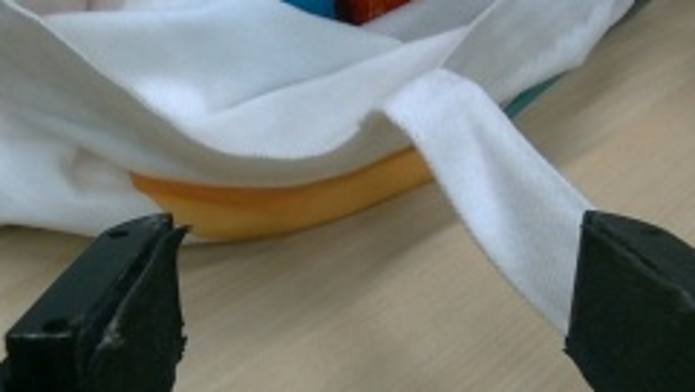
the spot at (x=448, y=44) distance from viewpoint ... 20.0 centimetres
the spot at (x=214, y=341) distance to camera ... 18.0 centimetres
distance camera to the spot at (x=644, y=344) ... 8.2 centimetres
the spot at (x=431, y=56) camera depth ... 19.9 centimetres
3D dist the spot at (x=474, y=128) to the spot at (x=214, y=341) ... 9.6 centimetres
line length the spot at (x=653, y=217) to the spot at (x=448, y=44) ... 10.2 centimetres
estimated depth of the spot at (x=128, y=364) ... 7.6 centimetres
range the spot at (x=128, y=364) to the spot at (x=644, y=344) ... 6.6 centimetres
